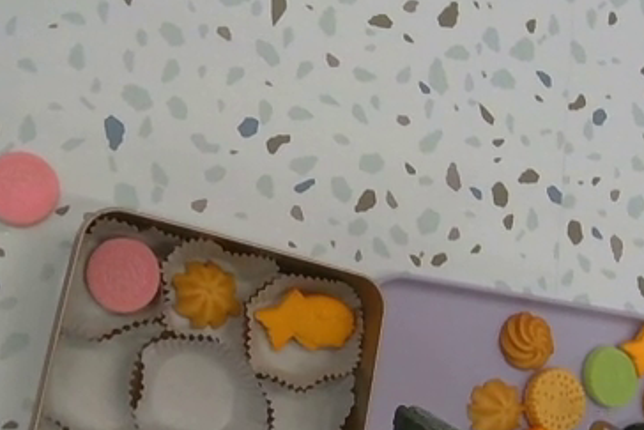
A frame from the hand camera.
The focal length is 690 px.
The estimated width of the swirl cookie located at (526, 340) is 0.039 m.
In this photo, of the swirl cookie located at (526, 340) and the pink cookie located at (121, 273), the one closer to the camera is the pink cookie.
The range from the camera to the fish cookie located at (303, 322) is 0.434 m.
